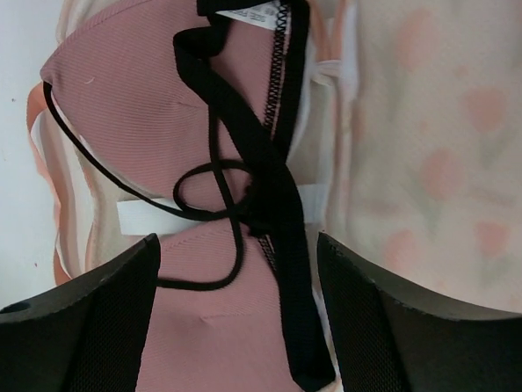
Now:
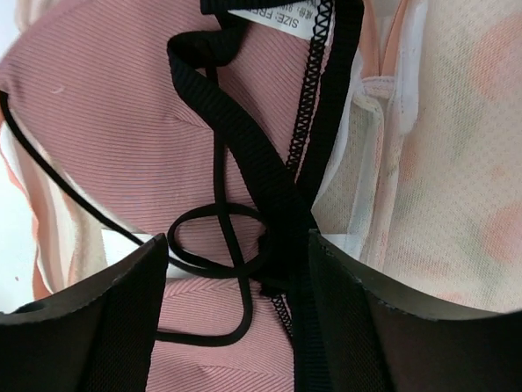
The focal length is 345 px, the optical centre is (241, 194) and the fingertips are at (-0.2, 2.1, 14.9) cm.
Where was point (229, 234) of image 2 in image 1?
[223, 185]
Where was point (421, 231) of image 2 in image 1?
[372, 178]
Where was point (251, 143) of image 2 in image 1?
[237, 112]
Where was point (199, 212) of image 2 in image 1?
[198, 170]
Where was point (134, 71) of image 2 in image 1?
[147, 65]
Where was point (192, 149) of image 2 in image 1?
[192, 123]
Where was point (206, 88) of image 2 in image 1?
[202, 70]
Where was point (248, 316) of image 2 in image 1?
[239, 259]
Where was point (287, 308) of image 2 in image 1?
[271, 247]
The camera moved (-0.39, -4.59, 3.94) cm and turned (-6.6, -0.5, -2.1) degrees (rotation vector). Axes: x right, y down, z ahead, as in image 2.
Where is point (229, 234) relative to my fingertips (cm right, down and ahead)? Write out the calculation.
Match in image 1: (223, 185)
Lens distortion: small
With the camera's turn undone = (223, 185) rotated by (6.6, 0.5, 2.1) degrees = (227, 144)
Disparity in y = 144 - 234 = -90 px
Pixels from centre = 144 - 194 = -50 px
Depth = (focal length * move down - pixels from centre * move ahead) / disparity = (345 * (-4.59) - (-50) * 3.94) / (-90) = (-1583.55 - (-197)) / (-90) = -1386.55 / (-90) = 15.4 cm
Right of the camera = (x - centre x) * depth / focal length = (229 - 241) * 15.4 / 345 = -0.5 cm
Down from the camera = (y - centre y) * depth / focal length = (234 - 194) * 15.4 / 345 = 1.8 cm
From the fingertips = (right, down, depth) - fingertips = (-0.5, 1.8, 15.4) - (-0.2, 2.1, 14.9) = (-0.3, -0.3, 0.5) cm
Between the fingers? yes
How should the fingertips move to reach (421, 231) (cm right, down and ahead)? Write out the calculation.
Match in image 1: (372, 178)
Lens distortion: small
With the camera's turn undone = (372, 178) rotated by (6.6, 0.5, 2.1) degrees = (378, 143)
Disparity in y = 143 - 231 = -88 px
Pixels from centre = 143 - 194 = -51 px
Depth = (focal length * move down - pixels from centre * move ahead) / disparity = (345 * (-4.59) - (-51) * 3.94) / (-88) = (-1583.55 - (-200.94)) / (-88) = -1382.61 / (-88) = 15.7 cm
Right of the camera = (x - centre x) * depth / focal length = (421 - 241) * 15.7 / 345 = 8.2 cm
Down from the camera = (y - centre y) * depth / focal length = (231 - 194) * 15.7 / 345 = 1.7 cm
From the fingertips = (right, down, depth) - fingertips = (8.2, 1.7, 15.7) - (-0.2, 2.1, 14.9) = (8.4, -0.4, 0.8) cm
Between the fingers? no
